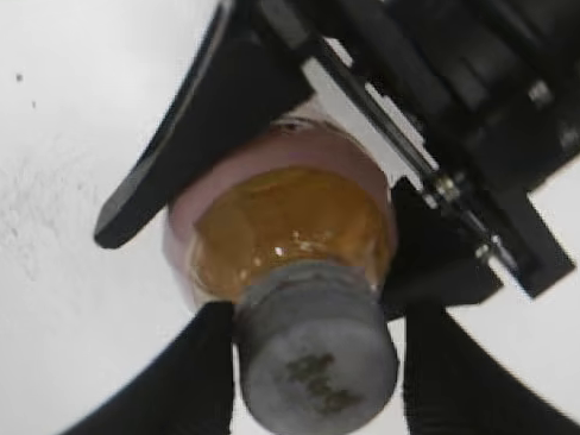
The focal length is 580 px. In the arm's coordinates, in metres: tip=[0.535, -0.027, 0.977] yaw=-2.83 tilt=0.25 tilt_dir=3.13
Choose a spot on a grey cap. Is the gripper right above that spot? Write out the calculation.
Grey cap: at (317, 372)
Going straight down, the gripper lands at: (323, 347)
Offset right in the image ≈ -0.006 m
Offset up in the image ≈ 0.013 m (as if seen from straight overhead; perspective puts the point's pixel below the landing spot)
Image right, in the arm's axes = (cos(yaw), sin(yaw)) = (cos(-2.83), sin(-2.83)) = (-0.952, -0.307)
Image up, in the arm's axes = (-sin(yaw), cos(yaw)) = (0.307, -0.952)
Move = offset right · image right + offset up · image up = -0.006 · (-0.952, -0.307) + 0.013 · (0.307, -0.952) = (0.010, -0.011) m
Target = tip + move = (0.535, -0.027) + (0.010, -0.011) = (0.545, -0.038) m
Distance to move = √(0.010² + (-0.011)²) = 0.015 m
Lined up (within 0.02 m)? 0.015 < 0.02, so yes
